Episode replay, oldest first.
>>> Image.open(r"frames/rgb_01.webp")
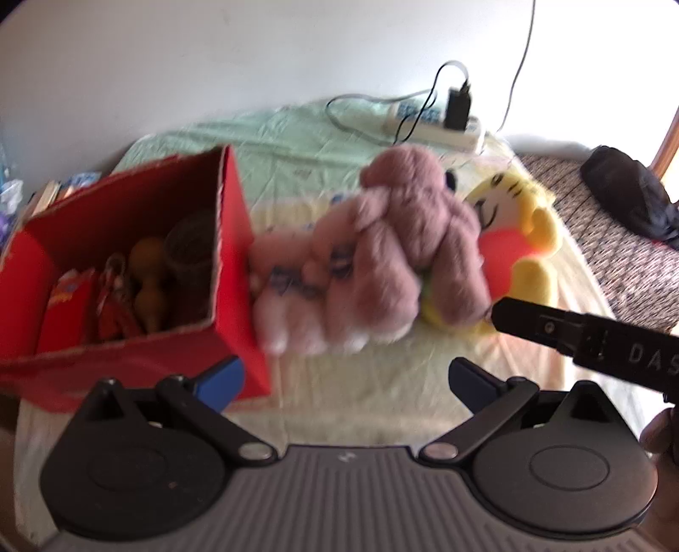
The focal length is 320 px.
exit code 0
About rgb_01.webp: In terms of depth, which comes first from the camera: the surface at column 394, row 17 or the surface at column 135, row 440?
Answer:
surface at column 135, row 440
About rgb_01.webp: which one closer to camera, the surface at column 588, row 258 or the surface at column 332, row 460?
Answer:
surface at column 332, row 460
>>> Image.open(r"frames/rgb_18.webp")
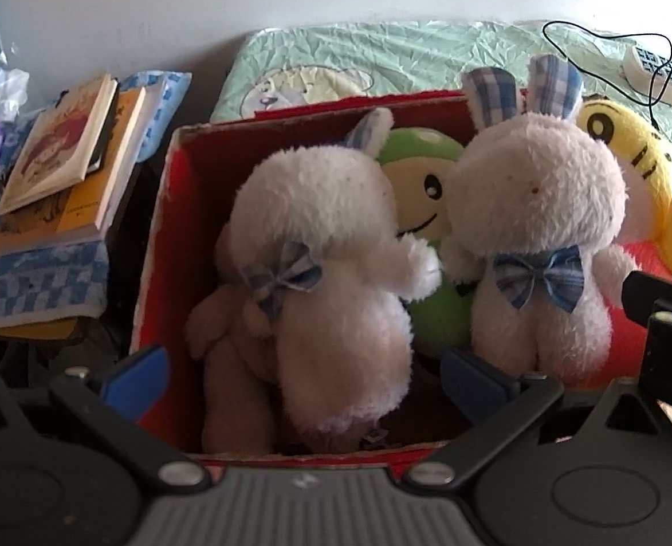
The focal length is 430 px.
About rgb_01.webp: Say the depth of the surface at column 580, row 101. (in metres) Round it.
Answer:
0.57
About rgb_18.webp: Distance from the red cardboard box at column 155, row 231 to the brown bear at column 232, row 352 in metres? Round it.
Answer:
0.07
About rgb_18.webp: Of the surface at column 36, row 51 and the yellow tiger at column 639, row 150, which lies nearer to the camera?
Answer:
yellow tiger at column 639, row 150
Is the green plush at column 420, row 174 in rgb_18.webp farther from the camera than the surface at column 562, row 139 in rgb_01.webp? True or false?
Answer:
false
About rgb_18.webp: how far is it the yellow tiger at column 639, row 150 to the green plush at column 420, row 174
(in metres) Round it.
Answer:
0.12
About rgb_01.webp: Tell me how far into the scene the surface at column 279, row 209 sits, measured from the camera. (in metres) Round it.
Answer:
0.37
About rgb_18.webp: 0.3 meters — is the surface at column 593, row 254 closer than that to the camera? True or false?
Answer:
true
